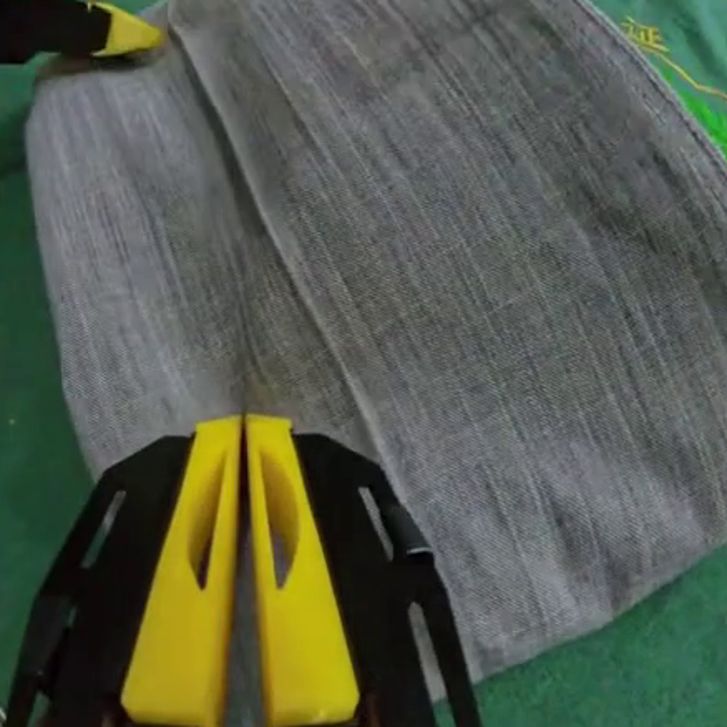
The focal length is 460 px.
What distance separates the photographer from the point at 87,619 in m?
0.06

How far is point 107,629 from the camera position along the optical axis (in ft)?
0.18

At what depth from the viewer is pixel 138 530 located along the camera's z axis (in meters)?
0.07

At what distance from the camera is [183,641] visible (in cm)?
5.8

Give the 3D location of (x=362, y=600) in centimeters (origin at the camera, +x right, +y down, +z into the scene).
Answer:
(0.1, 3.9, 7.1)

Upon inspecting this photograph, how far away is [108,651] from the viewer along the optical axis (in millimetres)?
53

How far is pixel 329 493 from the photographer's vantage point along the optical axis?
9.3 cm

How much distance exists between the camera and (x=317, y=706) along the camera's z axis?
0.176 feet

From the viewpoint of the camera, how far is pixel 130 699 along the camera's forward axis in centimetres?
4.8

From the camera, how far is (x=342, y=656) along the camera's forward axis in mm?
61
